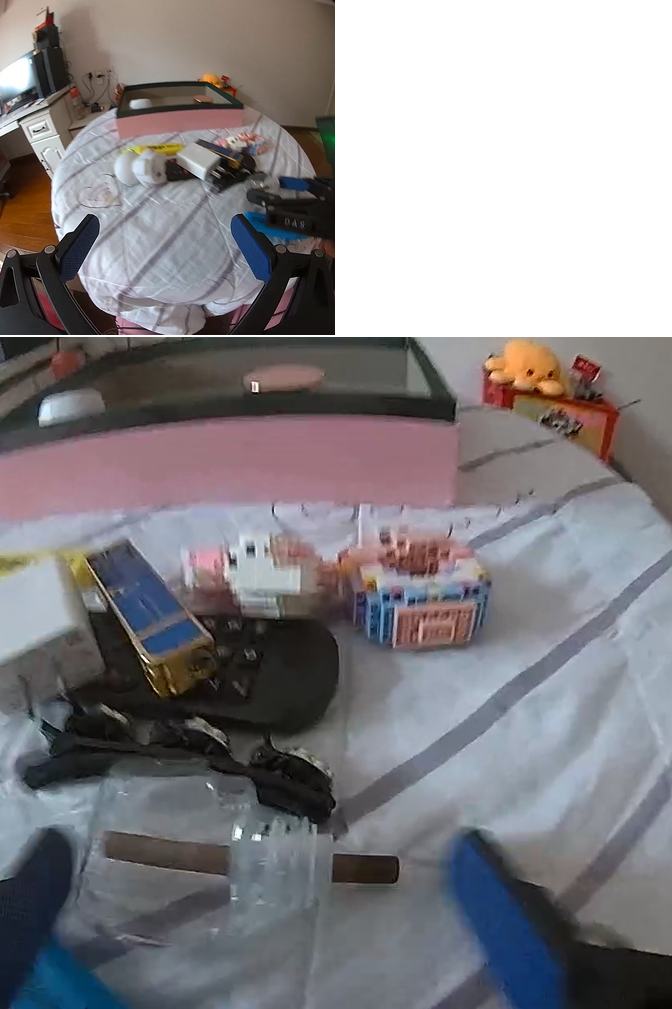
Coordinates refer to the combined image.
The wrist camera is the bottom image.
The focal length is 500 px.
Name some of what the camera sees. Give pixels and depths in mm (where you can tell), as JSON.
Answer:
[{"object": "brown stick", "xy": [173, 857], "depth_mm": 108}, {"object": "round table", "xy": [554, 726], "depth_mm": 145}, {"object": "clear ribbed plastic bottle", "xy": [270, 861]}]

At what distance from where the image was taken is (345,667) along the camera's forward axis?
162mm

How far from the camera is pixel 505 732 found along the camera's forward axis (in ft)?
0.472

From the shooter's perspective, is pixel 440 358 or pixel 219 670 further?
pixel 440 358

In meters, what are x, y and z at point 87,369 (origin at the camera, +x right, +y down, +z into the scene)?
(-0.201, -0.268, 0.333)

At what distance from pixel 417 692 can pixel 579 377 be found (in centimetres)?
135.4

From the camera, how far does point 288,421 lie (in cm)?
21.1

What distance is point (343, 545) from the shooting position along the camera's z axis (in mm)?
213

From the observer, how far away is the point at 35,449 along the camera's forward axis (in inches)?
8.49

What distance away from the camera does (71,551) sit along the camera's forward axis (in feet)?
0.712

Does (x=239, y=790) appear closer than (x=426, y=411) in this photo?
Yes

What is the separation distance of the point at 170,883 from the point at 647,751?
0.147 metres

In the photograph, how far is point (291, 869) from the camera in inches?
4.51

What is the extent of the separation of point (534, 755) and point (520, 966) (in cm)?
7.5

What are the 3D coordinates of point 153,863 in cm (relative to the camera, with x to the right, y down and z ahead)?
(-4.2, 4.5, 10.7)

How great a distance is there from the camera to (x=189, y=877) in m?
0.113

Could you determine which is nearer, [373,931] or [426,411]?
[373,931]

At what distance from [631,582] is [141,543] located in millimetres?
230
